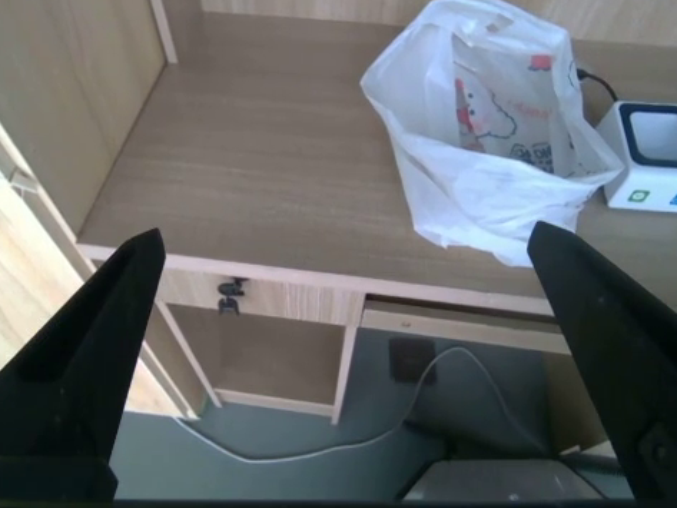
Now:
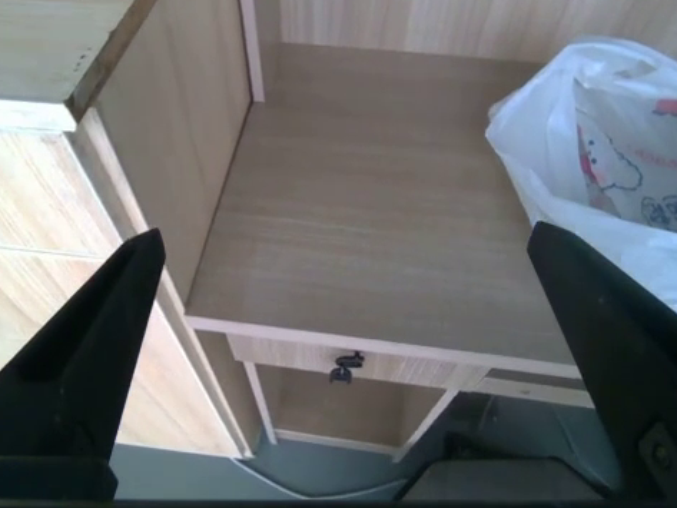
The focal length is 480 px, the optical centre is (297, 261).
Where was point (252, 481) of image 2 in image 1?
[197, 441]
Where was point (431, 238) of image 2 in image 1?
[312, 179]
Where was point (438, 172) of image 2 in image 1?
[329, 123]
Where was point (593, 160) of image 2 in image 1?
[471, 112]
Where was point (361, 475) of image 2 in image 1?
[301, 435]
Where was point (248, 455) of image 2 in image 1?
[191, 416]
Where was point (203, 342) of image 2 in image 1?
hidden
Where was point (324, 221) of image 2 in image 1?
[216, 164]
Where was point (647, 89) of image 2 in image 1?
[518, 45]
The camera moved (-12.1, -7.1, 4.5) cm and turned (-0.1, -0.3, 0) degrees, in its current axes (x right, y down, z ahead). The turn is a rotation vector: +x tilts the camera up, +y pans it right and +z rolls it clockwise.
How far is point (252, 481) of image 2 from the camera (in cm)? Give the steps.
Match in image 1: (197, 441)
Lens distortion: small
Without the rotation = (197, 441) rotated by (0.1, 0.3, 0) degrees = (200, 440)
Parallax in x = 200 - 252 = -52 px
Pixels from centre = 200 - 297 = -97 px
Depth = (focal length * move right - pixels from centre * move ahead) / parallax = (480 * (-12.1) - (-97) * 4.5) / (-52) = (-5808 - (-436.5)) / (-52) = -5371.5 / (-52) = 103.3 cm
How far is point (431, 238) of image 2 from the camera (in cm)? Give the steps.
Match in image 1: (312, 179)
Lens distortion: small
Without the rotation = (312, 179) rotated by (0.1, 0.3, 0) degrees = (315, 178)
Parallax in x = 315 - 431 = -116 px
Pixels from centre = 315 - 297 = 18 px
Depth = (focal length * move right - pixels from centre * move ahead) / parallax = (480 * (-12.1) - 18 * 4.5) / (-116) = (-5808 - 81) / (-116) = -5889 / (-116) = 50.8 cm
